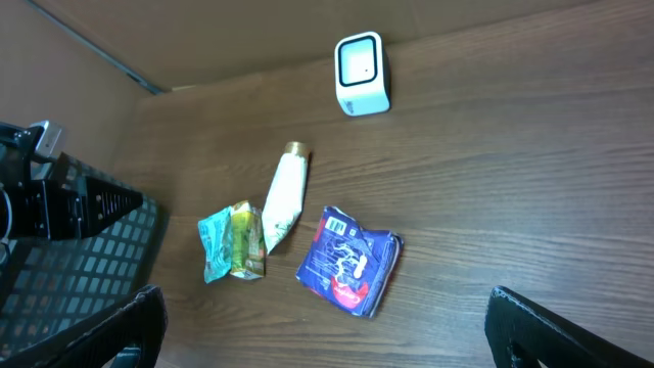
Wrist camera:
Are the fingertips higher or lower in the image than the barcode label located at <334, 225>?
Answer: The fingertips are lower in the image.
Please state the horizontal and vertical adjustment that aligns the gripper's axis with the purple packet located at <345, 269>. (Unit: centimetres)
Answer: It's 2.9 centimetres to the right and 23.2 centimetres down.
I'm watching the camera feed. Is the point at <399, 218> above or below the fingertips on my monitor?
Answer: The point at <399, 218> appears above the fingertips in the picture.
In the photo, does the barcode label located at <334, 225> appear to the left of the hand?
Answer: no
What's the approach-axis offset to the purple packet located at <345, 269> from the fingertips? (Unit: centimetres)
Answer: Estimated 30.0 centimetres.
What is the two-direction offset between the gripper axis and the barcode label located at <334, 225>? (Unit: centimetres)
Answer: To center the barcode label located at <334, 225> on the tool axis, the gripper moves 1.4 centimetres to the right and 19.7 centimetres down.
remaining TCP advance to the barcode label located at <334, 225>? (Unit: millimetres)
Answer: 358 millimetres.
